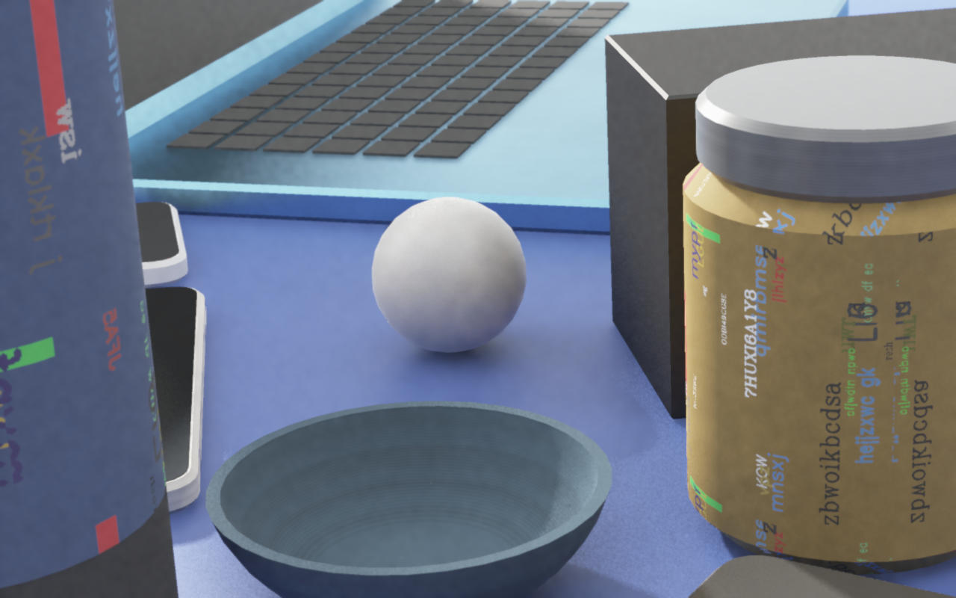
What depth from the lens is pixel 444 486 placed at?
449mm

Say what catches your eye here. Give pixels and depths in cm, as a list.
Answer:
- jar (824, 312): 39.5 cm
- bowl (411, 501): 44.8 cm

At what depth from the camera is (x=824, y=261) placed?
39.2cm

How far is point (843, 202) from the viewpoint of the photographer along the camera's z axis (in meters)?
0.392

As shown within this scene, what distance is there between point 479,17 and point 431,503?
49.5 cm

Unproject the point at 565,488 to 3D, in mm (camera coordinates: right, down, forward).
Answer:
(19, 41, 431)

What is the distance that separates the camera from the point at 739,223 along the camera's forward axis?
40.0 centimetres

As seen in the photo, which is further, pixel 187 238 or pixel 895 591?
pixel 187 238

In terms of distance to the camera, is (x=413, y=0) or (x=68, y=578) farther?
(x=413, y=0)

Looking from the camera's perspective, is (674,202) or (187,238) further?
(187,238)

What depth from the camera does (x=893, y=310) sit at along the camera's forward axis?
1.290 ft

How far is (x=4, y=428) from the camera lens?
1.109ft

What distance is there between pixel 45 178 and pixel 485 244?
21.3cm

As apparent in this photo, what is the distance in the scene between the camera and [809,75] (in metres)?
0.429

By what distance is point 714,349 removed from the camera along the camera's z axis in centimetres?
41.7

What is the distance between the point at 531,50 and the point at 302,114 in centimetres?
12.9

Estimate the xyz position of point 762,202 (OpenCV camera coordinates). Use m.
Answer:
(0.057, -0.019, 0.399)

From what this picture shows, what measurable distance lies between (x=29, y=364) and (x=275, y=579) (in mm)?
77
